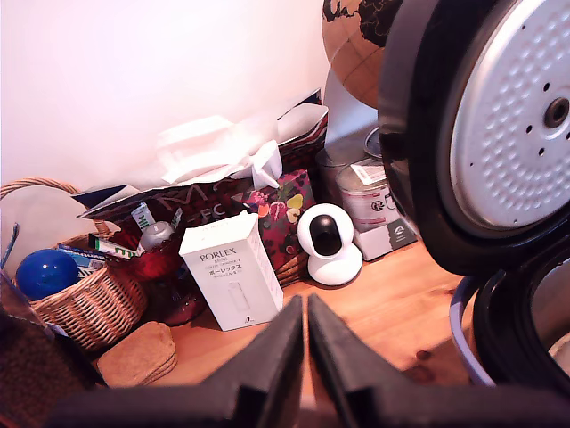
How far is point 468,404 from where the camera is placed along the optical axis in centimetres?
5.4

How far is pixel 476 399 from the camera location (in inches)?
2.14

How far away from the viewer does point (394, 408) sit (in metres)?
0.053

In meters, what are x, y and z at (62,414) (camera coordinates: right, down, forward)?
(-0.030, 0.027, 0.055)

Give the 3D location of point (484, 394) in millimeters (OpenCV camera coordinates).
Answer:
(27, 25, 55)

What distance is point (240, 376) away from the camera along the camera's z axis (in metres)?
0.082

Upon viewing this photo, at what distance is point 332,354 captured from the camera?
0.091m

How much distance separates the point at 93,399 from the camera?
0.187ft

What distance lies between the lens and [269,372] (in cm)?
8.4

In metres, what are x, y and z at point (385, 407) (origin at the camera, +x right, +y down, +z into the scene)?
(0.013, 0.026, 0.053)

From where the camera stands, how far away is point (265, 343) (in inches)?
3.80

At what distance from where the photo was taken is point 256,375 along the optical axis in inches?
3.25
